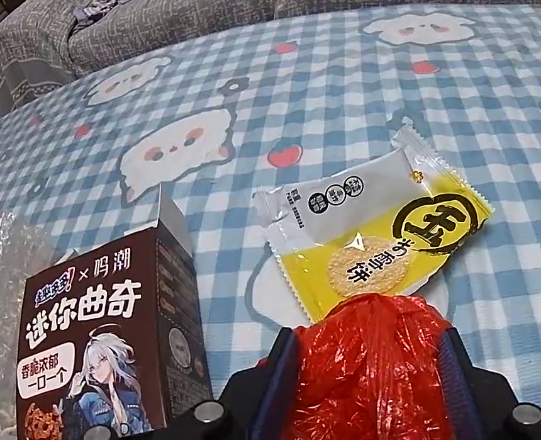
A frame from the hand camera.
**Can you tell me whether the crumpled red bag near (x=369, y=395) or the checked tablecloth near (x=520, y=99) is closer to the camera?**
the crumpled red bag

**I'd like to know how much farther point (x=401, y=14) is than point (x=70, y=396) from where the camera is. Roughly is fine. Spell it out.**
two hundred twenty-three millimetres

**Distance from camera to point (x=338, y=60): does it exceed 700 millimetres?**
no

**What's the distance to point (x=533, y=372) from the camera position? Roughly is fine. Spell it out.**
one hundred twenty-eight millimetres

